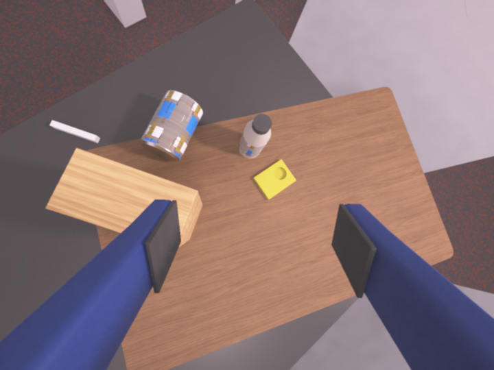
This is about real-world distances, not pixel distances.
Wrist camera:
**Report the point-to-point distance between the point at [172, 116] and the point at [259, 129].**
152 millimetres

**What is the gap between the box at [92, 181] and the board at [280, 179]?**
113 millimetres

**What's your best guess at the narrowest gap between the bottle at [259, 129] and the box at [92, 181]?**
127 millimetres

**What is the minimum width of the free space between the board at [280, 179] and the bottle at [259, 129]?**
33 millimetres

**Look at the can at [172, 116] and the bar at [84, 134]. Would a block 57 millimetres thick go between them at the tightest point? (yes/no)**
Yes

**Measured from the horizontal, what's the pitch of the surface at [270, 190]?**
0 deg

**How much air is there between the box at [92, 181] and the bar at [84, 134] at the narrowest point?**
97 millimetres

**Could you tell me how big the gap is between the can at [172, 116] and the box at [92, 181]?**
57 millimetres

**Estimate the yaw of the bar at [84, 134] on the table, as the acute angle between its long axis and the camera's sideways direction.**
18 deg

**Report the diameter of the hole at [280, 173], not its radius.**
26 millimetres

